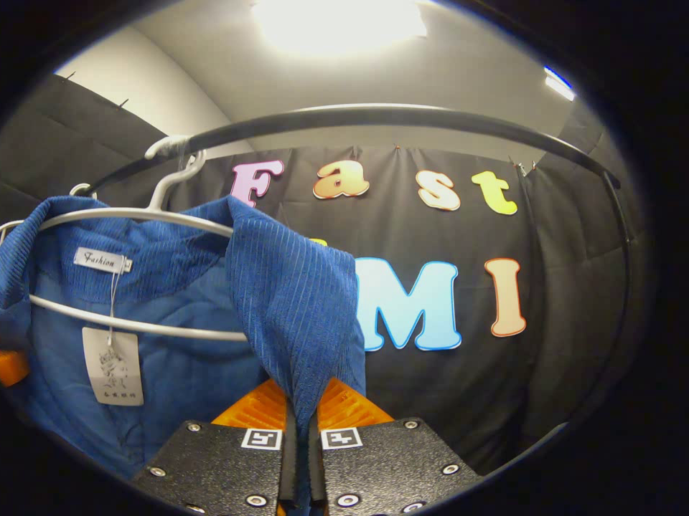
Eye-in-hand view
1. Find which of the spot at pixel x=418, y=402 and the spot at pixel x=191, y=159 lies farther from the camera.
spot at pixel x=418, y=402
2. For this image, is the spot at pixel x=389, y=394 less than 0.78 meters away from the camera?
Yes
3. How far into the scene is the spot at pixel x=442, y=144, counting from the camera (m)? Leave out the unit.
2.178
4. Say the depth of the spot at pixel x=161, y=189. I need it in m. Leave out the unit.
0.130
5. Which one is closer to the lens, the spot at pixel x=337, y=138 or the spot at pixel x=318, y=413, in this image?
spot at pixel x=318, y=413
